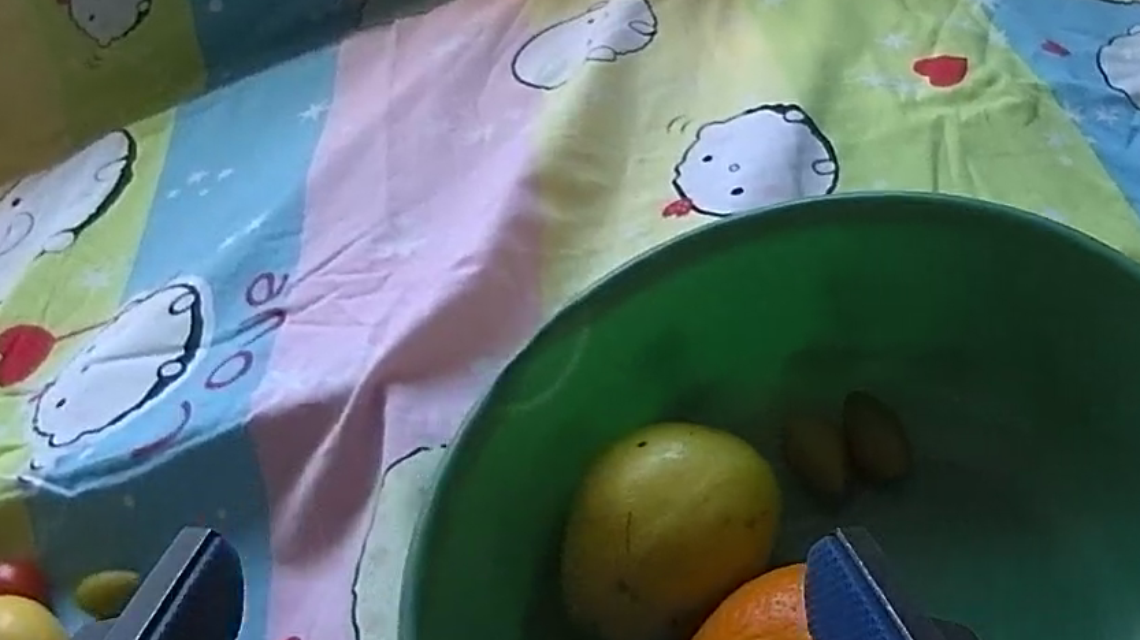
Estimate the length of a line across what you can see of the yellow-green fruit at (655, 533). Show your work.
True size: about 6.4 cm
Edges: (568, 609), (753, 449)
Size in pixels = sqrt((753 - 568)^2 + (609 - 449)^2) = 245 px
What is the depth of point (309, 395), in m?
0.293
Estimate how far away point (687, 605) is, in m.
0.200
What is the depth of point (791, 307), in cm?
24.1
